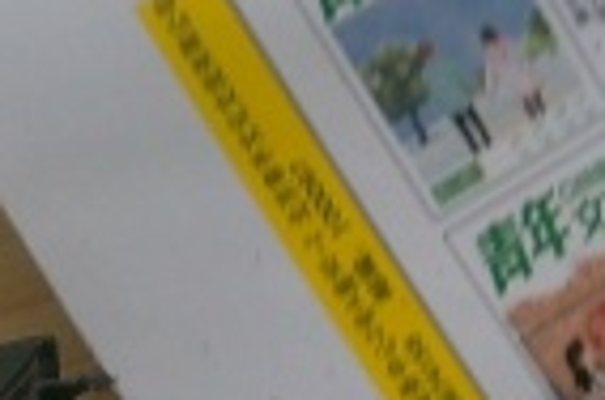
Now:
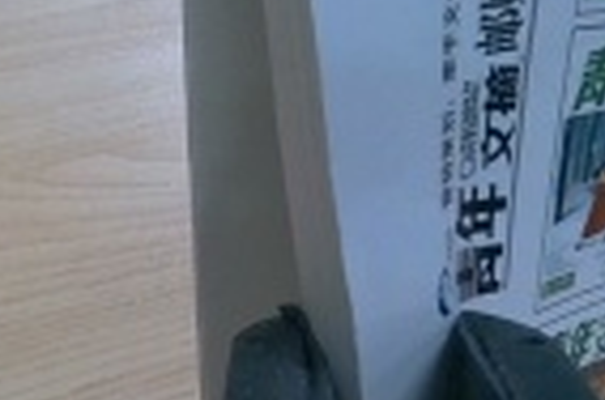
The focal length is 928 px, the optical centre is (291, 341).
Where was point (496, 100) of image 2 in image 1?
moved
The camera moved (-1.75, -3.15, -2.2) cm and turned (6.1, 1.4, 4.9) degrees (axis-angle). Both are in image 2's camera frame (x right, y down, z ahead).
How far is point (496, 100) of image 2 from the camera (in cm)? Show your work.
Same point in image 1: it moved, so can't triangulate
Depth ≈ 9.3 cm
